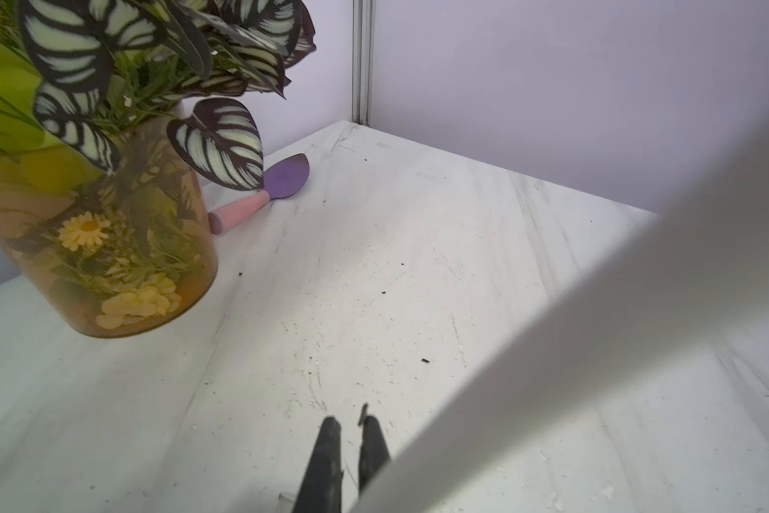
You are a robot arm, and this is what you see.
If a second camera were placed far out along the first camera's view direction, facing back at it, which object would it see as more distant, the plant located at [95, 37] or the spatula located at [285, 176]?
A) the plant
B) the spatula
A) the plant
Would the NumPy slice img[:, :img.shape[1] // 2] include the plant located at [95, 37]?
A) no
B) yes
B) yes
